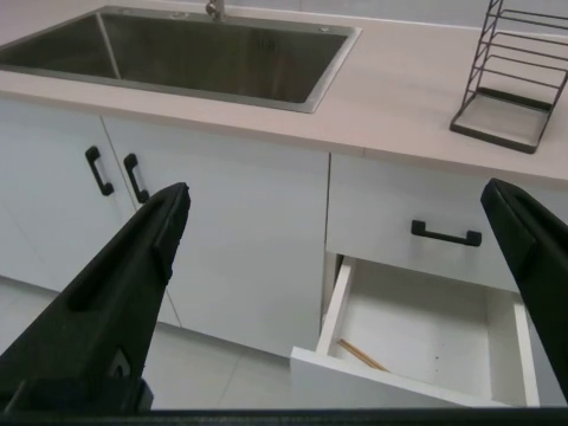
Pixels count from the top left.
* **farther-by point <376, 49> vs point <550, 149>:** 29.2cm
* **camera range to point <197, 180>:** 67.3cm
* **more distant: point <210, 367> or point <186, 263>:** Point <210, 367>
* **foreground pick, point <166, 252> vs point <268, 362>:** Point <166, 252>
* **point <550, 149> ↔ point <376, 49> distance:** 42.3cm
